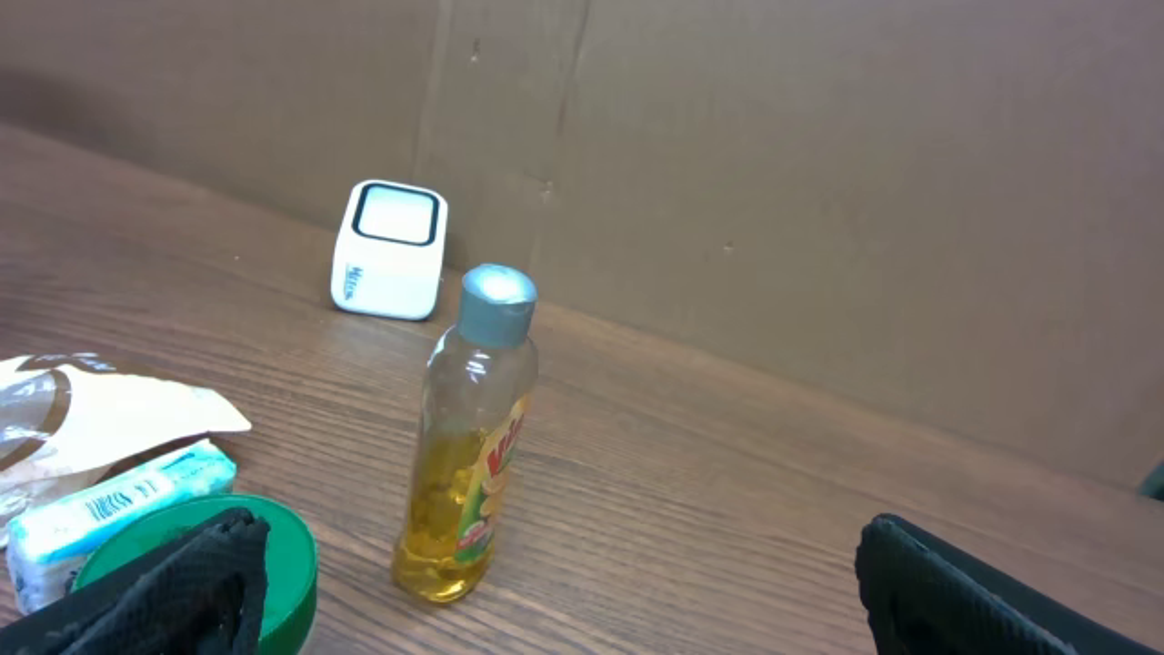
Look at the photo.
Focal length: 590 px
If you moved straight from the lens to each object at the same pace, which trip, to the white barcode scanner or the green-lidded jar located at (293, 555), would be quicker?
the green-lidded jar

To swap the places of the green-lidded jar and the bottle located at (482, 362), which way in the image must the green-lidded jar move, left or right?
right

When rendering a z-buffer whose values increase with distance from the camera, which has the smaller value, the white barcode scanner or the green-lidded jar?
the green-lidded jar

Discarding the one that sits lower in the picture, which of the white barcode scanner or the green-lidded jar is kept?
the white barcode scanner

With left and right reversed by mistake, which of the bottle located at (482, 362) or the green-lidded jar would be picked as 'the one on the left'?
the bottle

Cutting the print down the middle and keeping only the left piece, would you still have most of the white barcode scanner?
yes

